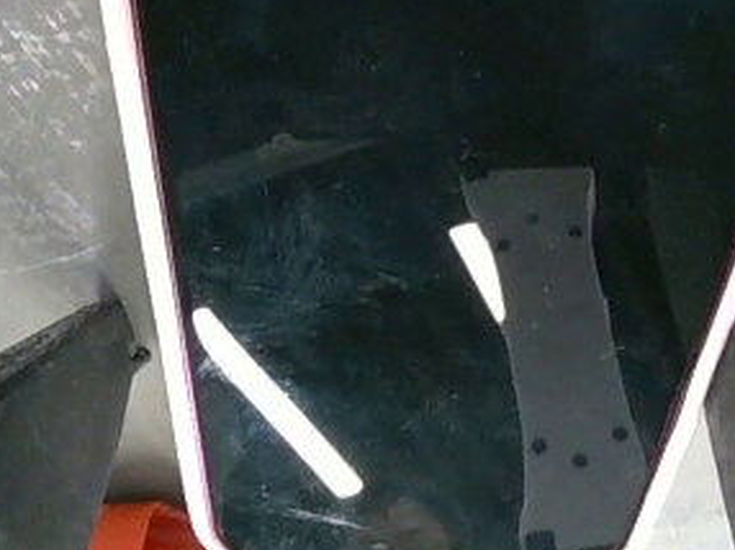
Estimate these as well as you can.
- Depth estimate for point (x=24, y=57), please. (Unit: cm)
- 12.1 cm
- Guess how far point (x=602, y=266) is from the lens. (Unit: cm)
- 12.7 cm
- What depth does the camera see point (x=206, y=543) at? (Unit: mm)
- 174 mm
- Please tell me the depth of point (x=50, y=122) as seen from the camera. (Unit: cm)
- 12.8 cm
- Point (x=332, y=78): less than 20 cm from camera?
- Yes
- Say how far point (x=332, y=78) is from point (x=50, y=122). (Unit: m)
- 0.041 m
